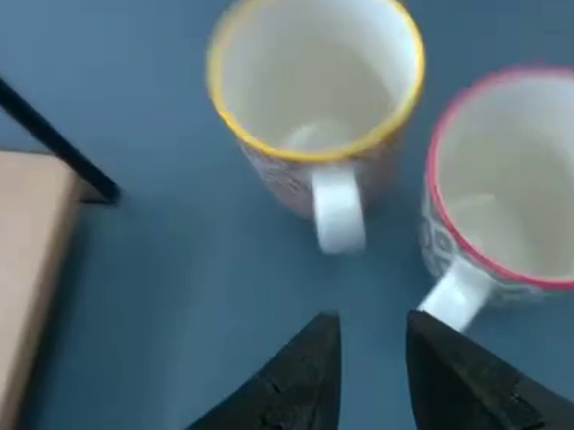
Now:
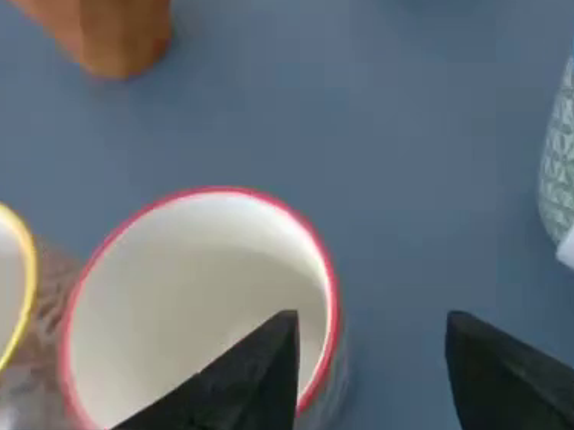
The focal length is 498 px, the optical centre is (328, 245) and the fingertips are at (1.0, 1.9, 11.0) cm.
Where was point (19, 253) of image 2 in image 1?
[409, 61]
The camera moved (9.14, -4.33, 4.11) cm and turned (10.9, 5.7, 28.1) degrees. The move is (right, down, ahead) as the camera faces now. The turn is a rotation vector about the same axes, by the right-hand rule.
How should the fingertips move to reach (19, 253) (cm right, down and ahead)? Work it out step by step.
Match in image 1: (409, 61)
Lens distortion: small
With the camera's turn undone = (409, 61) rotated by (-10.9, -5.7, -28.1) degrees = (289, 156)
Disparity in x = 289 - 19 = 270 px
Pixels from centre = 289 - 328 = -39 px
Depth = (focal length * move right - pixels from centre * move ahead) / disparity = (498 * 9.14 - (-39) * 4.11) / 270 = (4551.72 - (-160.29)) / 270 = 4712.01 / 270 = 17.5 cm
Right of the camera = (x - centre x) * depth / focal length = (19 - 328) * 17.5 / 498 = -10.9 cm
Down from the camera = (y - centre y) * depth / focal length = (253 - 245) * 17.5 / 498 = 0.3 cm
From the fingertips = (right, down, depth) - fingertips = (-10.9, 0.3, 17.5) - (1.0, 1.9, 11.0) = (-11.9, -1.6, 6.5) cm
Between the fingers? no
